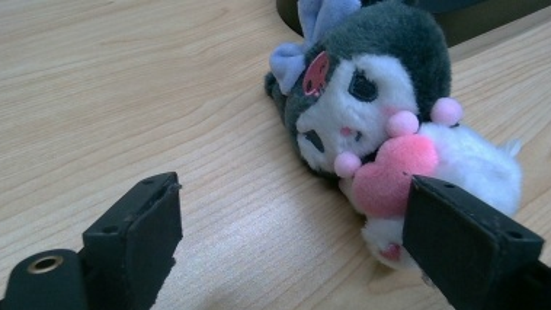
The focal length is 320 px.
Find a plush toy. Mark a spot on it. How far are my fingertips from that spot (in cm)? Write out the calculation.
Where the fingertips would meet: pixel (288, 195), depth ≈ 11.4 cm
Plush toy: pixel (358, 82), depth ≈ 12.0 cm
Forward = object depth − fingertip depth = 12.0 − 11.4 = 0.6 cm
Right of the fingertips ≈ 2.7 cm
Down from the fingertips ≈ -4.3 cm
Total distance = √(forward² + right² + down²) = √(0.6² + 2.7² + (-4.3)²) = 5.1 cm
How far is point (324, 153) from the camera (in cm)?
13.7
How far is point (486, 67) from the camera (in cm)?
20.5
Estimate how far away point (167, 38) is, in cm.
22.4
